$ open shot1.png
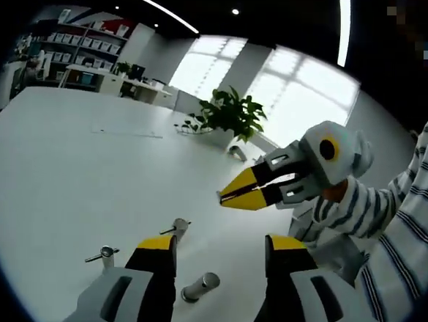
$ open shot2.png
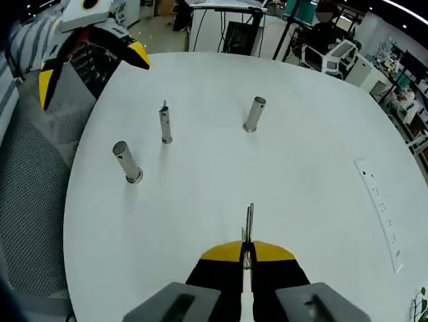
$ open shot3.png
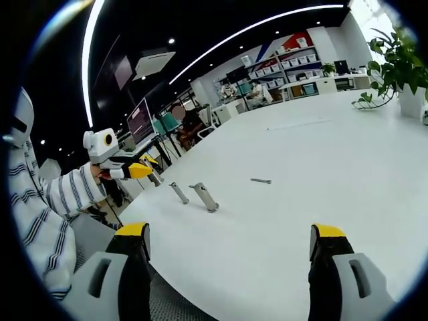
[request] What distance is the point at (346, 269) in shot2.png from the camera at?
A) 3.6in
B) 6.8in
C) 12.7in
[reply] B
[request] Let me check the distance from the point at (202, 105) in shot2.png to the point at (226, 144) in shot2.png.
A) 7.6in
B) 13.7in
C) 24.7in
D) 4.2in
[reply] D
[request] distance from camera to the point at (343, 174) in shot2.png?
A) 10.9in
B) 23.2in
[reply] A
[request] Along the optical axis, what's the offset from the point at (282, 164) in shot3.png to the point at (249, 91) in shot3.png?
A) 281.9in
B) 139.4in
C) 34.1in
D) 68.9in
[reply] B
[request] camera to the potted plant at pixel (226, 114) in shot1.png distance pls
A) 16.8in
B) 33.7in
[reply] B
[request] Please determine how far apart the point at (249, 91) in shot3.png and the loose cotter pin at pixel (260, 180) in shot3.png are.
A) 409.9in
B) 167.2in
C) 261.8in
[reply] B
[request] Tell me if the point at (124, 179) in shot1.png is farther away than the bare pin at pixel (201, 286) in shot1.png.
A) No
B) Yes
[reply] B
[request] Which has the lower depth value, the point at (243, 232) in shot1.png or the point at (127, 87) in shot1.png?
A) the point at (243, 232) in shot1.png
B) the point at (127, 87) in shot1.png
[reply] A
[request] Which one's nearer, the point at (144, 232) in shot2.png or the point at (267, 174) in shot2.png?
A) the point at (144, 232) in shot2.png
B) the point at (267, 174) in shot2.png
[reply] A
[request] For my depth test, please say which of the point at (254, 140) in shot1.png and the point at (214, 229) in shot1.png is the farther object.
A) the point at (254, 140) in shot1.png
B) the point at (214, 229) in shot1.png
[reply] A
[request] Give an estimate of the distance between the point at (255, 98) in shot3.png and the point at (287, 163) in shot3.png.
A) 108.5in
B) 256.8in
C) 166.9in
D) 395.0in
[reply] C
